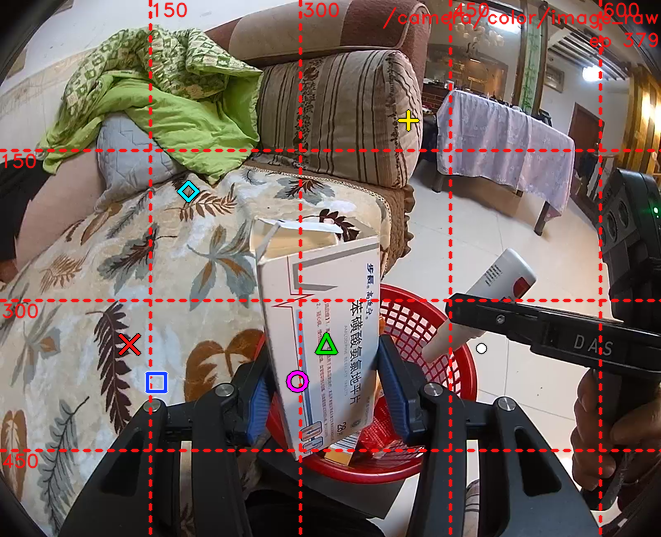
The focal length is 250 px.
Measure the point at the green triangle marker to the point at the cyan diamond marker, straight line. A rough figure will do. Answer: roughly 54 cm
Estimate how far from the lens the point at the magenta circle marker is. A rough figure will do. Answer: roughly 9 cm
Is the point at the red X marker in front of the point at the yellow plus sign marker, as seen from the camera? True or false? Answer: true
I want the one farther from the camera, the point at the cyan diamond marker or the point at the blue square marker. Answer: the point at the cyan diamond marker
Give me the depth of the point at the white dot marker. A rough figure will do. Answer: roughly 72 cm
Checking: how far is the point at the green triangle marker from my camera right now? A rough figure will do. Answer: roughly 9 cm
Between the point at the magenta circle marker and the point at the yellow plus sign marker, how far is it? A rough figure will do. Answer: roughly 54 cm
